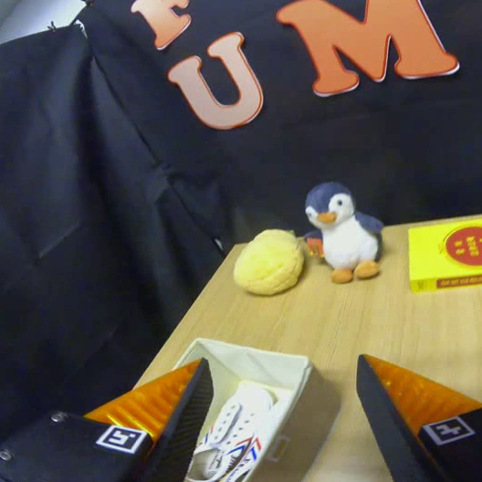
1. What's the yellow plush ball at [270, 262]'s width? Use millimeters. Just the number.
148
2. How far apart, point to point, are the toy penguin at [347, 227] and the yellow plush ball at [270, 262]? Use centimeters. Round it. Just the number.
18
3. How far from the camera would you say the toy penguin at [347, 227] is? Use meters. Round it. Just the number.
0.58
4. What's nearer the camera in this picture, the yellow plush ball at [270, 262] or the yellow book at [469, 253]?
yellow book
